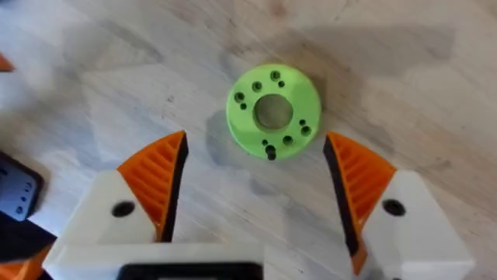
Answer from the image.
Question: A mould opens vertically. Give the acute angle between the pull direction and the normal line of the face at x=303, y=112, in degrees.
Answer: 2°.

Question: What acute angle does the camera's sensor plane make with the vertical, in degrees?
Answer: 70°.

